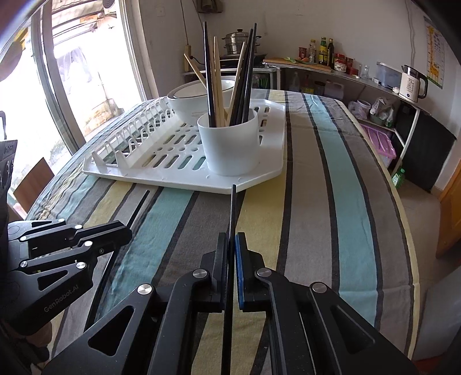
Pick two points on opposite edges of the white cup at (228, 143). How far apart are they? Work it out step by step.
Physical size ≈ 6.1 cm
Edge pixels: (203, 146), (258, 140)
Size in pixels = √((258 − 203)² + (146 − 140)²) = 55 px
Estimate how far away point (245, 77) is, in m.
0.186
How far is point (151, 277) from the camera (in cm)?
13.8
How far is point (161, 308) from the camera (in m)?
0.061
